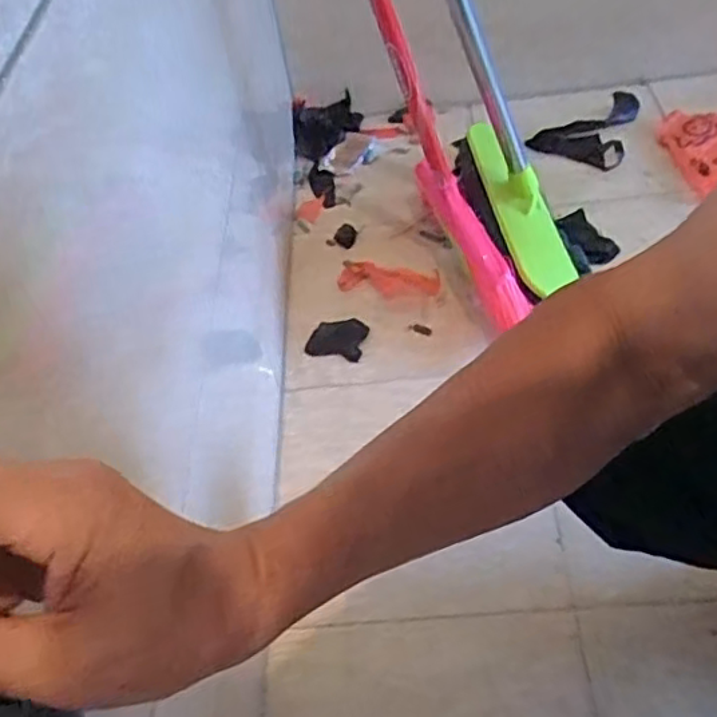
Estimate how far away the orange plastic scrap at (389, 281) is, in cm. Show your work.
Opposite edges: (340, 273), (440, 289)
True size ≈ 13.9 cm
Apparent size = √((440 - 340)² + (289 - 273)²) = 101 px
Focal length ≈ 770 px
Distance from the camera = focal length · true size / apparent size = 770 · 13.9 / 101 = 106.0 cm
